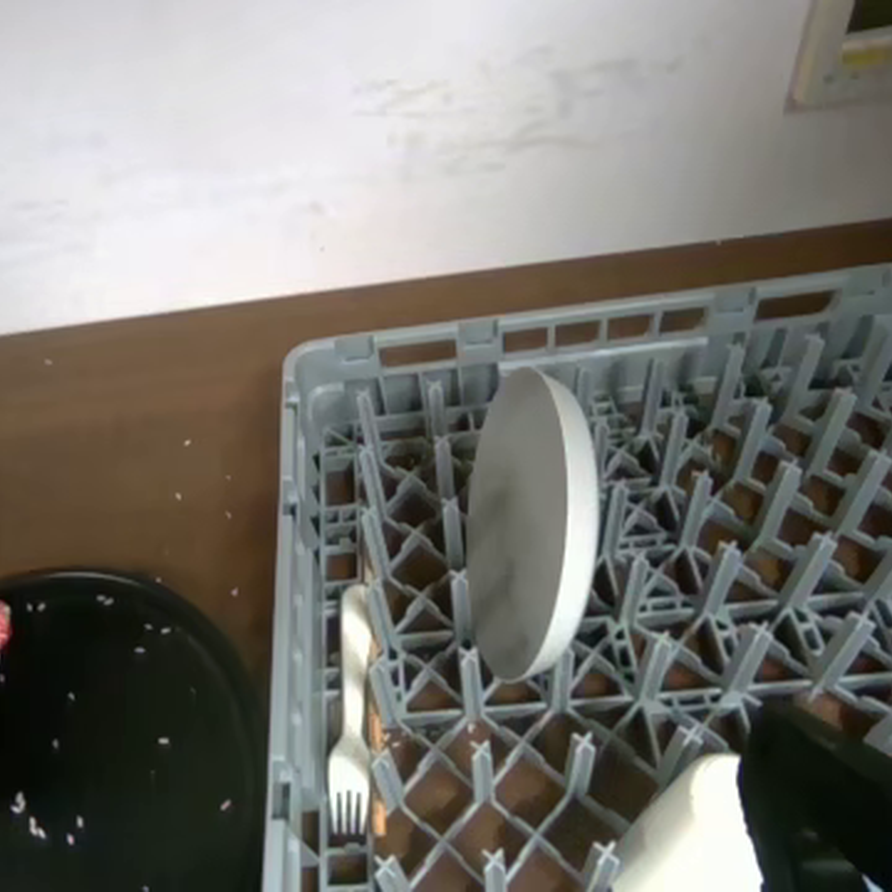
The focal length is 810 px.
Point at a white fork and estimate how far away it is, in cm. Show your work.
Pixel: (350, 754)
Edges: (347, 833), (351, 588)
Apparent size = √((351 − 347)² + (833 − 588)²) = 245 px
Actual size ≈ 15.4 cm
Distance = focal length × actual size / apparent size = 810 × 15.4 / 245 = 50.9 cm
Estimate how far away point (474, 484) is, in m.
0.576
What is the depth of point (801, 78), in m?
0.665
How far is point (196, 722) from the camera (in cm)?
54.7
